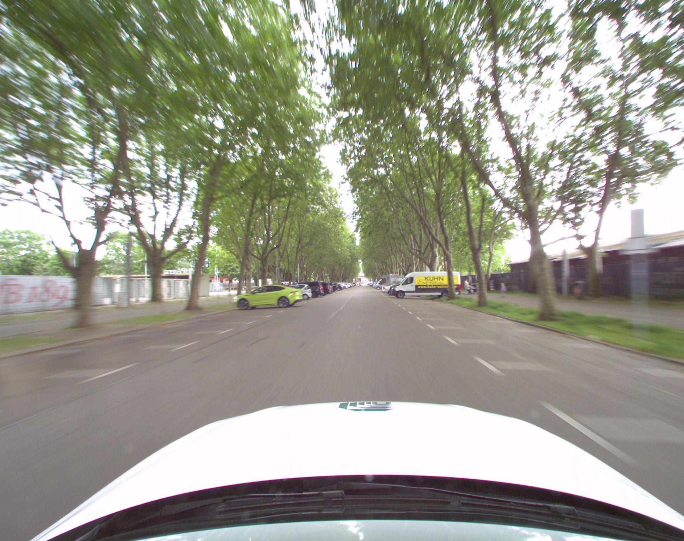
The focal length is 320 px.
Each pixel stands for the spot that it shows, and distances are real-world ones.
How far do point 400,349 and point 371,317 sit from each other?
6.53 metres

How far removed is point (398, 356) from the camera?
6421 mm

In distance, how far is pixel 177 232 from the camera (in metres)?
31.6

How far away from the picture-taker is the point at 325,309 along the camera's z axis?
18198mm

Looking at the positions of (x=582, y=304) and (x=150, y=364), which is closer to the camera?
(x=150, y=364)

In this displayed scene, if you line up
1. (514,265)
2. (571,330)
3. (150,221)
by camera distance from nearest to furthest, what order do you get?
(571,330), (150,221), (514,265)

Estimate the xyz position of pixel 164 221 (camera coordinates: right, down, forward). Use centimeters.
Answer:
(-1673, -450, 3156)

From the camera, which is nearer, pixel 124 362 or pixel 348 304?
pixel 124 362

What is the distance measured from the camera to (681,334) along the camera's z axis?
787cm

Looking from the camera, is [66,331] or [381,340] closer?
[381,340]

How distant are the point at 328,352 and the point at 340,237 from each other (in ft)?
206

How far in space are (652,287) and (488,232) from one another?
23508 mm

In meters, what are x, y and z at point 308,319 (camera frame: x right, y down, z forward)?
(-1.39, 2.05, 13.42)

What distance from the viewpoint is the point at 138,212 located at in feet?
97.1

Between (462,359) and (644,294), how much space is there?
1827 cm

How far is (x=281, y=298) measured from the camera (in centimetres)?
2164

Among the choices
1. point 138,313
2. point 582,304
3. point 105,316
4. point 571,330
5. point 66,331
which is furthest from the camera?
point 138,313

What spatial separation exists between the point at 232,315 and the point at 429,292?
63.1 feet

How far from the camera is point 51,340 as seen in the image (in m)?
10.9

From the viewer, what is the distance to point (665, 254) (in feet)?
62.6

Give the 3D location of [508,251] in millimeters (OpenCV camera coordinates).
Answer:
(37614, -4168, 69909)

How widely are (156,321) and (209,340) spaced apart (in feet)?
26.7

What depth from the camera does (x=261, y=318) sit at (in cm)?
1486
